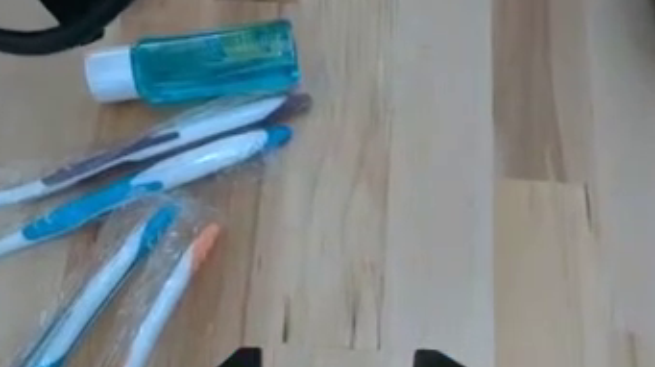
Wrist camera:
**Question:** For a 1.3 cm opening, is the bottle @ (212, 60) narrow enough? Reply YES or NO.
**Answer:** NO

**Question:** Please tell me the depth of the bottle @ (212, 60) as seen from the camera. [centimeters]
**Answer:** Looks like 26.7 cm.

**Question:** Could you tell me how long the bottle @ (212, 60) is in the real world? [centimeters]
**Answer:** Best guess, 9.1 cm.

